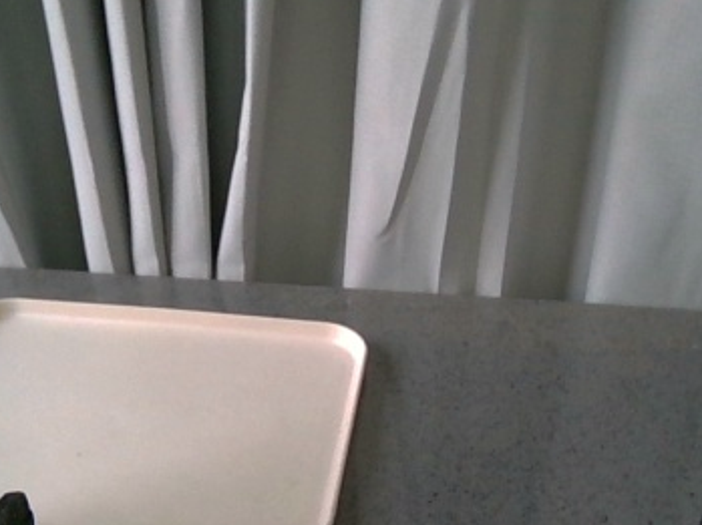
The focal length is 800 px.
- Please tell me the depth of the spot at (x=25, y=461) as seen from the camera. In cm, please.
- Around 45.9 centimeters.
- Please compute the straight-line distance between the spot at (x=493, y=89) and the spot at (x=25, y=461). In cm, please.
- Approximately 38.6 centimeters.
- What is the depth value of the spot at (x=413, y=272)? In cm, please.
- Roughly 63.9 centimeters from the viewpoint.
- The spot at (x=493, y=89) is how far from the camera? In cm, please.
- Its depth is about 55.8 centimeters.
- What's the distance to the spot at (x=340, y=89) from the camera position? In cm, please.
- Estimated at 60.3 centimeters.
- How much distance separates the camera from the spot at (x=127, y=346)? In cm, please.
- It's roughly 57.5 centimeters from the lens.
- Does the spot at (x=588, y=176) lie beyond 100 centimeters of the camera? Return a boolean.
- False
